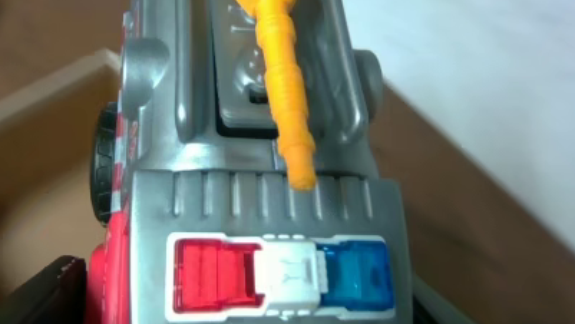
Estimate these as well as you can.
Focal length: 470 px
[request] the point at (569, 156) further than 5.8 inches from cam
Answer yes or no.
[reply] yes
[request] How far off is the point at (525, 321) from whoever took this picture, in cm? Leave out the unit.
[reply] 37.9
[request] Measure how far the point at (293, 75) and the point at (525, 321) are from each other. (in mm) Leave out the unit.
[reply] 381
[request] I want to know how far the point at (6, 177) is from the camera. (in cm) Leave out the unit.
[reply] 28.3
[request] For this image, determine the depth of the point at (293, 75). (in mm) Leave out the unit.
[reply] 66
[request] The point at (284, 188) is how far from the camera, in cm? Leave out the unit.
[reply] 6.6
